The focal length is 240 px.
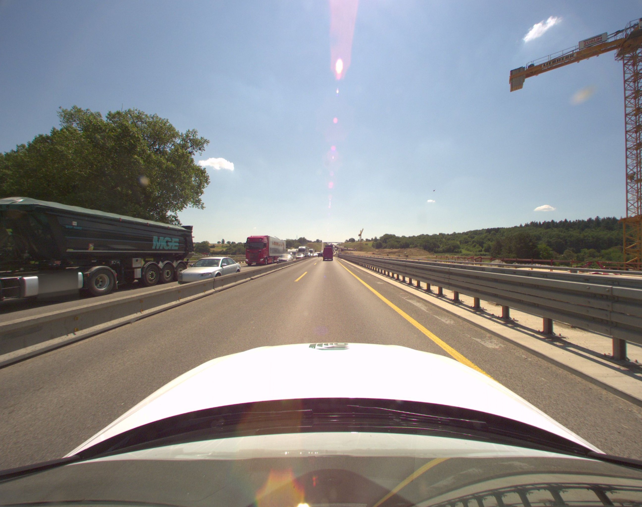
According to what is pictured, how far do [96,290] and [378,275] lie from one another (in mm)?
13650

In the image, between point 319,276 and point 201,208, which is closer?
point 319,276

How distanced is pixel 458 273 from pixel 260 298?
20.6ft

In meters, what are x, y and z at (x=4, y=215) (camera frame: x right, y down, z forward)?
(-8.66, -0.98, 6.48)

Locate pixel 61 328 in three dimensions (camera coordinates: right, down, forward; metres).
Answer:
(-4.53, 1.29, 4.11)

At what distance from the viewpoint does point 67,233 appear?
26.9ft

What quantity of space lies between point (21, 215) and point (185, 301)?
6079mm

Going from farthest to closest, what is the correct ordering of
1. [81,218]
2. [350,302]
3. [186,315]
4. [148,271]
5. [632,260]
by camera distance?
[632,260] > [148,271] > [81,218] > [350,302] > [186,315]

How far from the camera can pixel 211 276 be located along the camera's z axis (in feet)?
37.3

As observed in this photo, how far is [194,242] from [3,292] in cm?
933

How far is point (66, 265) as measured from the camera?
26.0 ft

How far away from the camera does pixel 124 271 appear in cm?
1095

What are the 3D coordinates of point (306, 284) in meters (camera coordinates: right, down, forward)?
(-0.96, 1.60, 12.04)

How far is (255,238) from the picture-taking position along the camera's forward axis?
104ft

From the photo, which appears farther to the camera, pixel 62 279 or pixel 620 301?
pixel 62 279

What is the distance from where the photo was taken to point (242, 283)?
12.6 m

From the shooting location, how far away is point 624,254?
34829 millimetres

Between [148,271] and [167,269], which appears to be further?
[167,269]

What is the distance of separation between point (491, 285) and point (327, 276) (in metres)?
11.7

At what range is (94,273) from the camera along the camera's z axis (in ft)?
29.0

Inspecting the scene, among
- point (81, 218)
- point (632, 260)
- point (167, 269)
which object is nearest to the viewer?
point (81, 218)

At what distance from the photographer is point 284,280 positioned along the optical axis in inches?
552

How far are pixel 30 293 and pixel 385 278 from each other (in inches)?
552
